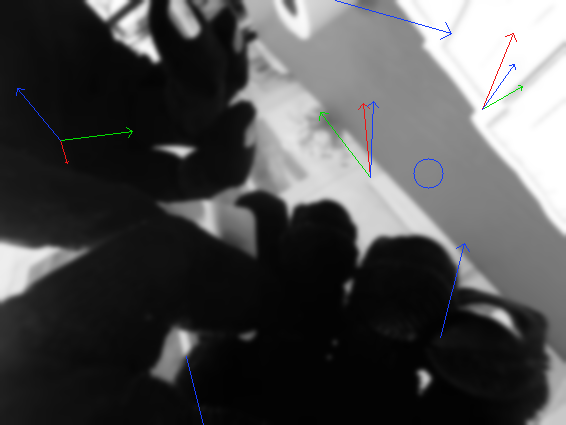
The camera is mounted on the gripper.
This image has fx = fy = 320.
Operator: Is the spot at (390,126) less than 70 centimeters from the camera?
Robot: Yes
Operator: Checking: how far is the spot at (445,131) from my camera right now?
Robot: That's 33 centimeters.
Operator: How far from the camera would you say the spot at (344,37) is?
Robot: I'd estimate 42 centimeters.
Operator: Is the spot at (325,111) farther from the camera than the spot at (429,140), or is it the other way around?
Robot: the spot at (325,111)
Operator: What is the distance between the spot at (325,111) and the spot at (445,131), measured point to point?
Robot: Roughly 39 centimeters in a straight line.
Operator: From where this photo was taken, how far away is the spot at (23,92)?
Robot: Roughly 10 centimeters from the viewpoint.
